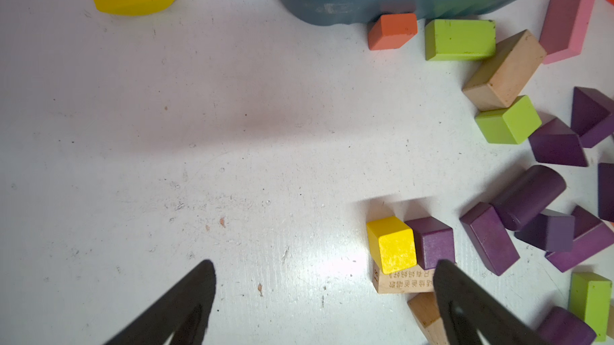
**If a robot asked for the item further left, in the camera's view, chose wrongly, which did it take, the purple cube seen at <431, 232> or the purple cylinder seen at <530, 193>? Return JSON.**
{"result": "the purple cylinder"}

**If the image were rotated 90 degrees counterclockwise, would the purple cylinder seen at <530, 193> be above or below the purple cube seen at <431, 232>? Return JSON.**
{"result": "above"}

